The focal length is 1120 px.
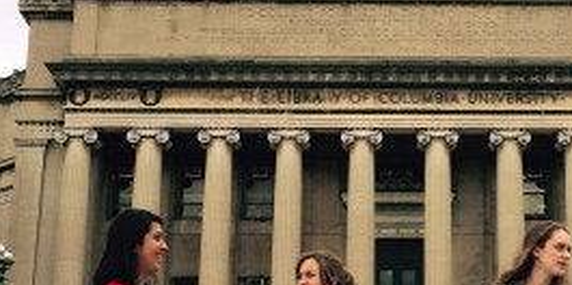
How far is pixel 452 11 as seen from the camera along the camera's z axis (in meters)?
40.9

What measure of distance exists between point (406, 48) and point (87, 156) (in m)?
11.9

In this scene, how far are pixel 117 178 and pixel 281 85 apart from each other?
7.32 metres

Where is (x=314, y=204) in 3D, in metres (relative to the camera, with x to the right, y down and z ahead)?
(1.02, 2.24, 40.60)

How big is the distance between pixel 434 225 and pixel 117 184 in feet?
39.4

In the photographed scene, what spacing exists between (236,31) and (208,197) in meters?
6.51

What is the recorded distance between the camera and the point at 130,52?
40976 millimetres

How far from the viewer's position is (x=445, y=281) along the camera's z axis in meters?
37.0

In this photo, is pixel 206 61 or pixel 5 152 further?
pixel 5 152

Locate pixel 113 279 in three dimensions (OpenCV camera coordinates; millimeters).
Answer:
(-1006, 803, 6597)

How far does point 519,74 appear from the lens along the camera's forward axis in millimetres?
38613

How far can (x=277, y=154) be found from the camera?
3907 centimetres

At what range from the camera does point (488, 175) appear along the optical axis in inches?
1585

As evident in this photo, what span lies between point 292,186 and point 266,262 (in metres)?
3.44

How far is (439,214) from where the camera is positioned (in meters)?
37.7

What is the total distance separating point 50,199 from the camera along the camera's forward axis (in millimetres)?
39867

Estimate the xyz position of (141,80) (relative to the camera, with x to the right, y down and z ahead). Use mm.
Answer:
(-4994, -2117, 39603)

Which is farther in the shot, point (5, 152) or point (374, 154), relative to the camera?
point (5, 152)

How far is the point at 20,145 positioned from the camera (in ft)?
134

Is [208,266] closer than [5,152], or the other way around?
[208,266]

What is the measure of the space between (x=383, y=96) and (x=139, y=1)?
9.77 meters
